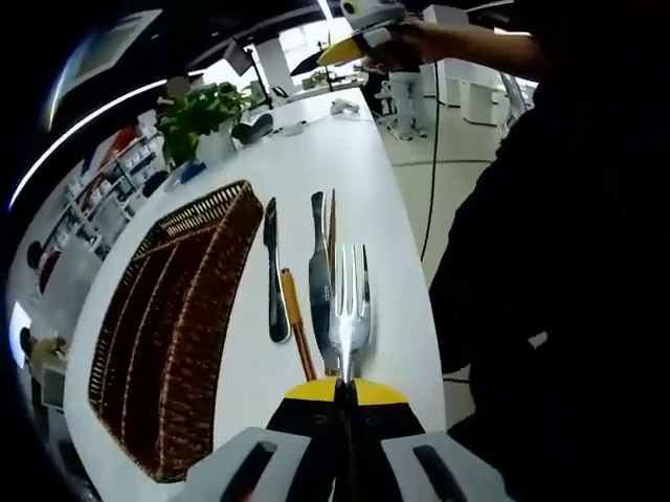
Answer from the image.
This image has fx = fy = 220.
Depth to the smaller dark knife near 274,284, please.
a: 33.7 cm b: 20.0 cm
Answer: b
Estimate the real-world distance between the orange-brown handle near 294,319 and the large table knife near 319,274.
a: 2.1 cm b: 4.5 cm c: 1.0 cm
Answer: b
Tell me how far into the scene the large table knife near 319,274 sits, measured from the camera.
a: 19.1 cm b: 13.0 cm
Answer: a
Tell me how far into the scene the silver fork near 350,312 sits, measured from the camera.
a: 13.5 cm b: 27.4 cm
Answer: a
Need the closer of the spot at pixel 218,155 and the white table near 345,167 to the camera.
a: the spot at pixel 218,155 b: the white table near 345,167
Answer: b
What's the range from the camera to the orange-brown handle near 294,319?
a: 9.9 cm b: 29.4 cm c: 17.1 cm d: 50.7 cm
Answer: c
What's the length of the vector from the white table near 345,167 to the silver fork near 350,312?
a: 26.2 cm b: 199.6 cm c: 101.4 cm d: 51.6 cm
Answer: a
